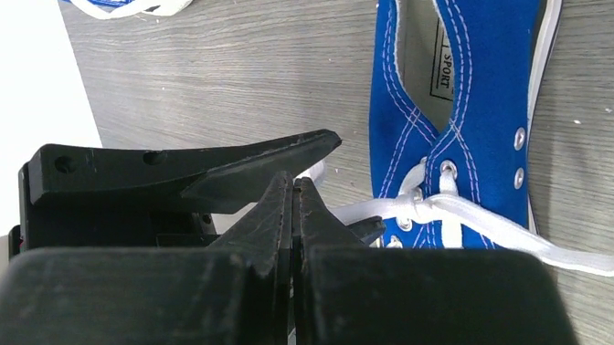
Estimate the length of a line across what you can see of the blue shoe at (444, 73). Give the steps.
Actual size ≈ 6.6 cm
Opposite edges: (373, 73), (542, 73)
Size in the image = 542 - 373 = 169 px
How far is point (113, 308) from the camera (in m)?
0.03
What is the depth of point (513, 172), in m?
0.15
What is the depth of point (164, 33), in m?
0.39
